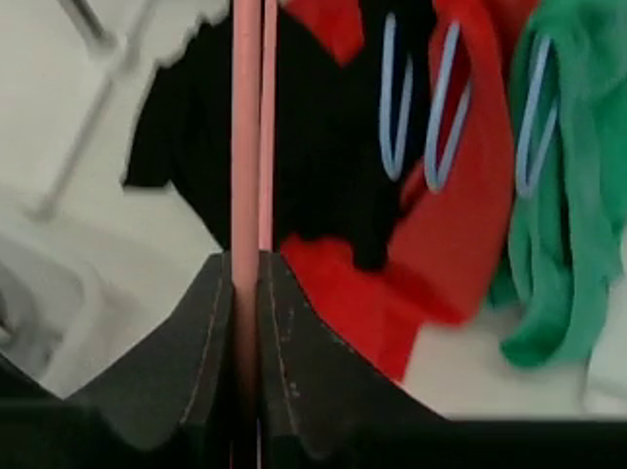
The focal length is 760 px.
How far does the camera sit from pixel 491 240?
0.416 m

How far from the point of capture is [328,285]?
587mm

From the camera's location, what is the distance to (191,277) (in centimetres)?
63.7

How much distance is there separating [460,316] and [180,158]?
0.282 metres

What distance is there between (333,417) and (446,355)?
50.6 centimetres

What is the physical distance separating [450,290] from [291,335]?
41.5 cm

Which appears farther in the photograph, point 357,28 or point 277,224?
point 357,28

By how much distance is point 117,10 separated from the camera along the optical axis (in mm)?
810

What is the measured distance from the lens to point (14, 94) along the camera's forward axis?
2.584 feet

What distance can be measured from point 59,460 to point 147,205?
0.665 metres

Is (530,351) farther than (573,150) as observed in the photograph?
Yes

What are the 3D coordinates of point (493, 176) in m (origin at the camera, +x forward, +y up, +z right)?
(0.347, 0.027, 0.080)

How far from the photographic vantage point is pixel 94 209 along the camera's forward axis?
693 mm

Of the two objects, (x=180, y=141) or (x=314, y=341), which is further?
(x=180, y=141)

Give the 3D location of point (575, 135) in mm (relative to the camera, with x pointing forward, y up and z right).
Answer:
(336, 43, 113)

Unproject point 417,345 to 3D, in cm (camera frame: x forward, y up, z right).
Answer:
(57.3, -8.1, 7.5)

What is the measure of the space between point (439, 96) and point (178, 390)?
0.734ft

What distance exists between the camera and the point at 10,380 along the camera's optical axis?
0.407 m

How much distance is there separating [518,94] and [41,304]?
473 mm

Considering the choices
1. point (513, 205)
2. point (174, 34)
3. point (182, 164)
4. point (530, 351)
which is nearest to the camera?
point (513, 205)

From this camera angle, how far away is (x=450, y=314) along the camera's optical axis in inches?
21.23

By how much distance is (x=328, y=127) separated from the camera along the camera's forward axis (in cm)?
59.9

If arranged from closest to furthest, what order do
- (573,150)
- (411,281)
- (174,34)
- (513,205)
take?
(573,150) < (513,205) < (411,281) < (174,34)
